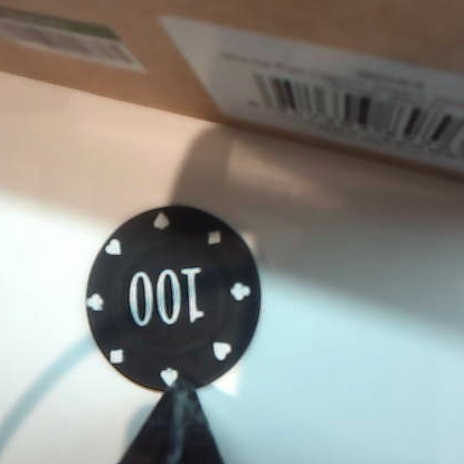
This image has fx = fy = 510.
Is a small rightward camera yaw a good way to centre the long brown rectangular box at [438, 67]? yes
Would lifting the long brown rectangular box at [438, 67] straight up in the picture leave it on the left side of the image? no
